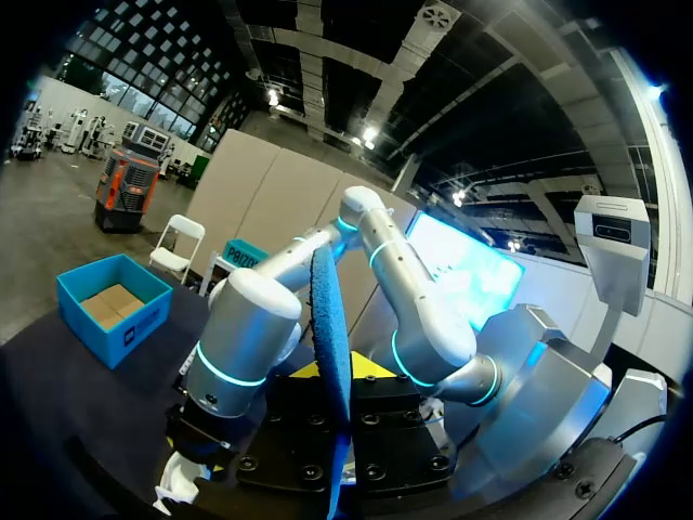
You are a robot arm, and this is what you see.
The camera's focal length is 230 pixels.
[INFO] measured distance point (x=408, y=153) to point (x=500, y=221) (cm): 353
[INFO] true distance point (x=296, y=115) to point (x=491, y=127) (cm): 571
[INFO] deeper object, point (x=296, y=115) vs point (x=491, y=127): point (x=296, y=115)
[INFO] point (x=246, y=333) depth (cm): 21
[INFO] point (x=459, y=251) depth value (cm): 171
[INFO] nearest to cam (point (x=408, y=153)|point (x=231, y=226)): point (x=231, y=226)
[INFO] viewer distance to point (x=500, y=221) (cm): 582
